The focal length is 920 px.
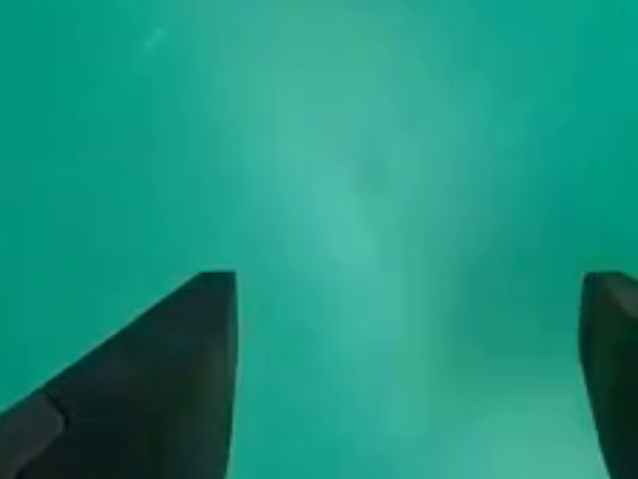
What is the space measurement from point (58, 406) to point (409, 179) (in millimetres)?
216

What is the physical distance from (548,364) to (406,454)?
51 millimetres

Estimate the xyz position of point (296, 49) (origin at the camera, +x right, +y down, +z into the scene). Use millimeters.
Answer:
(-7, -61, 291)

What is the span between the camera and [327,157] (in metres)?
0.289

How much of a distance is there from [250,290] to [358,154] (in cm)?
5.5

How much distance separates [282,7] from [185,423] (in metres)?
0.230

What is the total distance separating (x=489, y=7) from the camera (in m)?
0.274

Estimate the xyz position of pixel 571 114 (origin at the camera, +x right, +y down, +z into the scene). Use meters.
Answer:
(0.074, -0.037, 0.268)

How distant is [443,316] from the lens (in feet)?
0.915

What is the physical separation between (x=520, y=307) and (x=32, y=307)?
16.3cm

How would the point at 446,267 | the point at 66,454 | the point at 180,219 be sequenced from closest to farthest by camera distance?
the point at 66,454 < the point at 446,267 < the point at 180,219

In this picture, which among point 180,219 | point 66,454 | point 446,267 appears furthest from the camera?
point 180,219

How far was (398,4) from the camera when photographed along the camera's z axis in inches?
11.10

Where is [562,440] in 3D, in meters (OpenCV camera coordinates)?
(0.070, 0.058, 0.269)

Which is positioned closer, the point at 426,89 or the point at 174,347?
the point at 174,347

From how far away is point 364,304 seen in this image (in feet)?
0.938

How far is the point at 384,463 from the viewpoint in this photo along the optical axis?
28.4cm

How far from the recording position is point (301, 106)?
0.291m

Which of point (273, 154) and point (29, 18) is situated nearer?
point (273, 154)

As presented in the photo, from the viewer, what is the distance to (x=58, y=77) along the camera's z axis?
12.42 inches

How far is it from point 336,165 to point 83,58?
0.318ft

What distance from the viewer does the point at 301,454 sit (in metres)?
0.292
